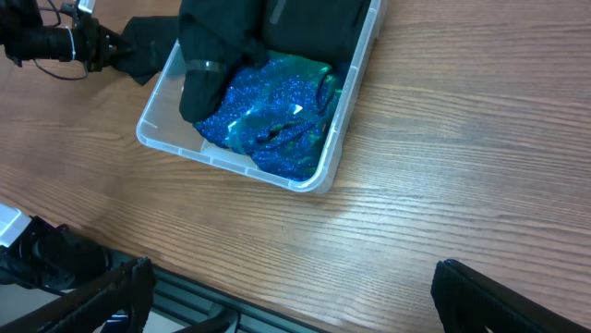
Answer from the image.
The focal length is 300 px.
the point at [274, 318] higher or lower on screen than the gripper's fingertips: Lower.
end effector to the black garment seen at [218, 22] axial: 372mm.
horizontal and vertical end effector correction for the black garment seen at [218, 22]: Left by 103mm, up by 79mm.
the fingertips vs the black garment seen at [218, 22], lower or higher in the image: Lower.
